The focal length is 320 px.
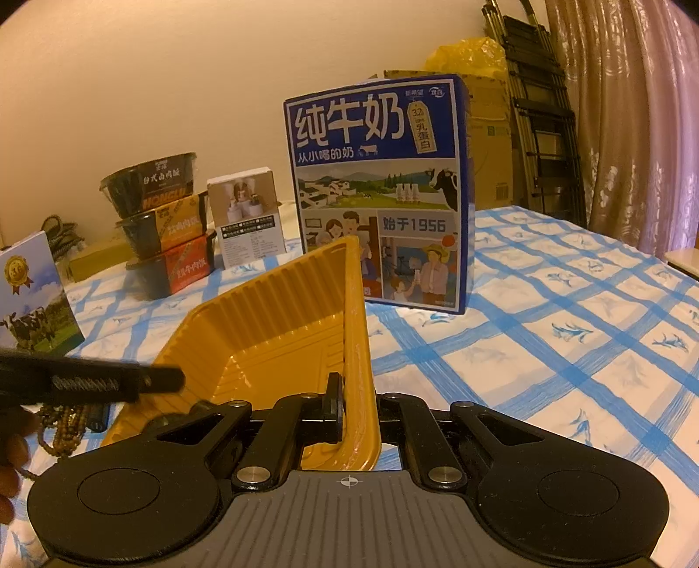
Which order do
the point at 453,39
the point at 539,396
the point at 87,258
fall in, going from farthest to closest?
the point at 453,39 > the point at 87,258 > the point at 539,396

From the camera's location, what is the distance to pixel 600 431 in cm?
18.9

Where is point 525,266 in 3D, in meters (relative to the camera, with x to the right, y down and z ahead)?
(0.294, -0.059, 0.486)

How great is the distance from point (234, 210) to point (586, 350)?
24.23 inches

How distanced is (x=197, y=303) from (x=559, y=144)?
5.604ft

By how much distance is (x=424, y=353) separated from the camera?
0.32m

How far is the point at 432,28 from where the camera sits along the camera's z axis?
1.02 m

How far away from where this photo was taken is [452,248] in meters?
0.35

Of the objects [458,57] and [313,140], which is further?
[458,57]

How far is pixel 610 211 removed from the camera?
120.1cm

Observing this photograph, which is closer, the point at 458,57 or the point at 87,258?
the point at 87,258

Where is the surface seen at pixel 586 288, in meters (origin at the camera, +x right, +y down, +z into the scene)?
(0.359, -0.021, 0.398)

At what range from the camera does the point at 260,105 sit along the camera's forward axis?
1.01 meters

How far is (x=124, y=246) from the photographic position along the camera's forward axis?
2.489 ft

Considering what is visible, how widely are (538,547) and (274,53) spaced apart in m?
1.36

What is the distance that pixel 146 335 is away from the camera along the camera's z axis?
1.352 feet

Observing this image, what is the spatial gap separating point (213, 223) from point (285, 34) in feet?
2.93

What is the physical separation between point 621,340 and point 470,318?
0.641ft

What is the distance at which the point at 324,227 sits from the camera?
1.376 ft

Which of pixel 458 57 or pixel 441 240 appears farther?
pixel 458 57

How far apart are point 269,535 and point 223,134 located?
4.111 feet

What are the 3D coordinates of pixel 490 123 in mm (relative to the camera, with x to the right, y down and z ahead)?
(392, -494, 743)

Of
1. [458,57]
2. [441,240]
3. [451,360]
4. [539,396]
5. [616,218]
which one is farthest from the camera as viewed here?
[616,218]
